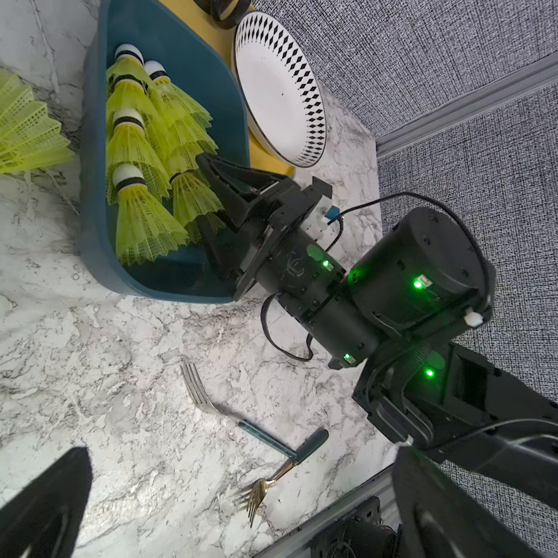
the depth at the fork at (x=188, y=368)? Reply in plain English. I'd estimate 31.7 centimetres.
What's the horizontal offset of the teal handle at (x=318, y=438) from the tool tip in this view? Reply in plain English. Approximately 12.1 centimetres right.
Which direction and how far sideways to align the fingertips with the shuttlecock at (x=150, y=233)? Reply in plain English. Approximately 6.9 centimetres left.
Going 40 centimetres along the direction the fingers point: short of the shuttlecock at (x=150, y=233) still? True or false? false
So how far away from us is the teal handle at (x=318, y=438) in this picture? Reply in plain English. Estimated at 45.7 centimetres.
From the gripper's perspective, how far above or below its aim is the shuttlecock at (x=150, y=233)? Reply in plain English. A correction of 0.8 centimetres up.
